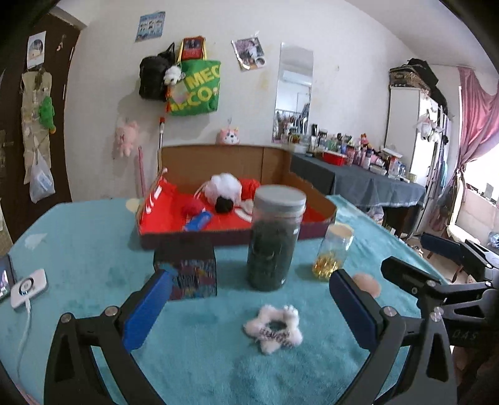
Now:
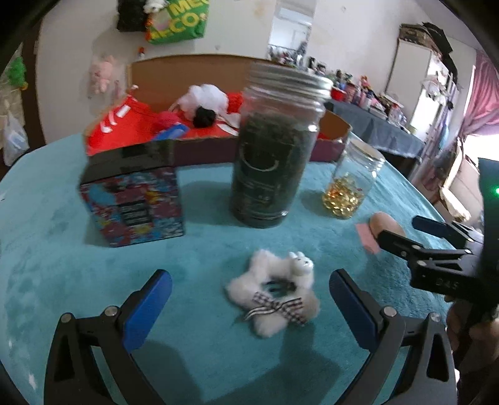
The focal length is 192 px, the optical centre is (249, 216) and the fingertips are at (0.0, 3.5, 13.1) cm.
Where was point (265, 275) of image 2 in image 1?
[267, 318]
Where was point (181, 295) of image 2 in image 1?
[214, 330]
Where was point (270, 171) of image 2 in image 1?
[270, 258]
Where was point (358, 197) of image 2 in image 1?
[336, 266]
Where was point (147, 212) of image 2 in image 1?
[195, 281]
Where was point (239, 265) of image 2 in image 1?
[252, 313]
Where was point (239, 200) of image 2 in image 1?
[251, 274]
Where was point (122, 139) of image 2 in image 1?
[160, 220]
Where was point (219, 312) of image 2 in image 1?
[239, 340]
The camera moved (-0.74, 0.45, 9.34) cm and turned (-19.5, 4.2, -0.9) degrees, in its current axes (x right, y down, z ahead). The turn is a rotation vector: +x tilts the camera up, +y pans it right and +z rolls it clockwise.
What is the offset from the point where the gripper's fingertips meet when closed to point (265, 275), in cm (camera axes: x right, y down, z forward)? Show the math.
Same point in image 1: (267, 318)
Lens distortion: too large to triangulate
Depth ~ 12.4 cm
Right of the camera ~ 1.0 cm
Down from the camera ~ 4.0 cm
Offset = (right, down, depth) - fingertips = (1.0, 4.0, 12.4) - (0.0, 3.5, 13.1) = (1.0, 0.5, -0.7) cm
Is that point where the fingertips would close? yes
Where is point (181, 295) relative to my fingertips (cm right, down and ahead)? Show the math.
Same point in image 1: (214, 330)
Lens distortion: too large to triangulate
Depth ~ 11.4 cm
Right of the camera ~ -4.5 cm
Down from the camera ~ 5.3 cm
Offset = (right, down, depth) - fingertips = (-4.5, 5.3, 11.4) - (0.0, 3.5, 13.1) = (-4.5, 1.8, -1.7) cm
Is that point where the fingertips would close? maybe
